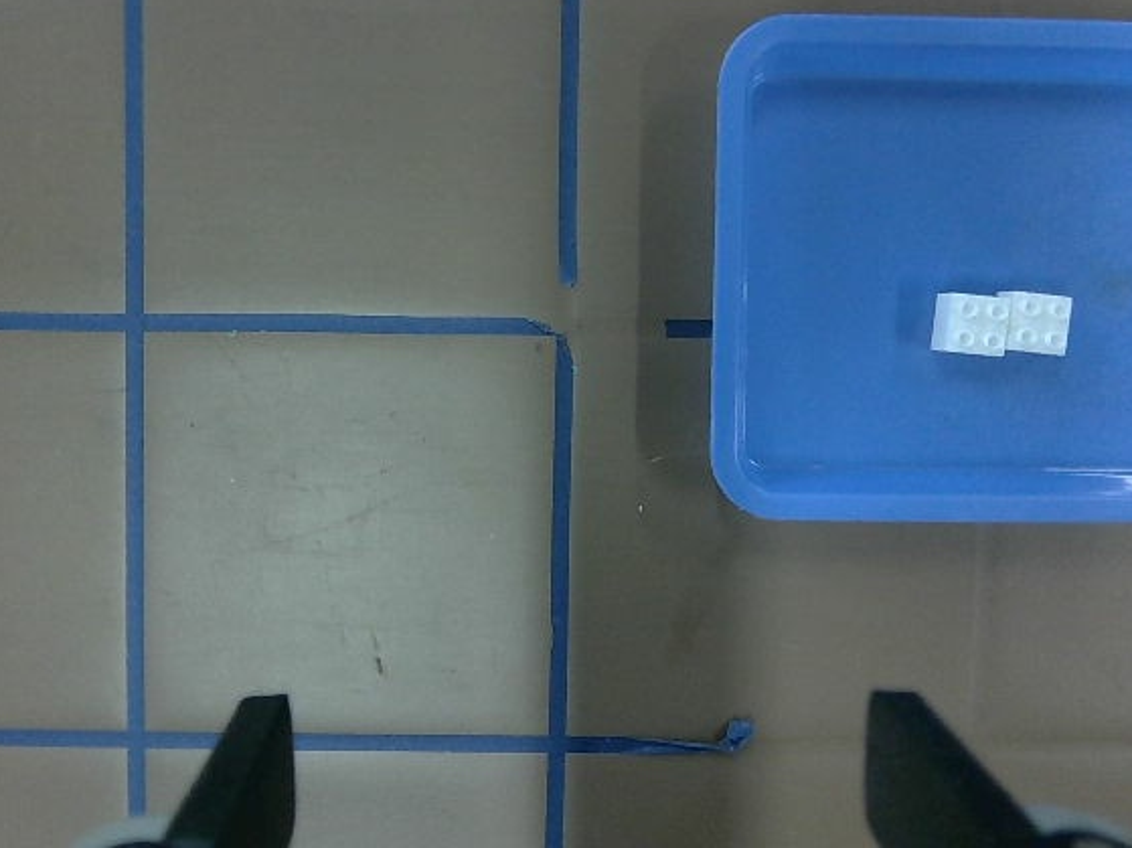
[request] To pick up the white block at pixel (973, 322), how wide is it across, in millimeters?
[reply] 39
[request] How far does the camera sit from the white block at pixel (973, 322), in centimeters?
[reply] 50.5
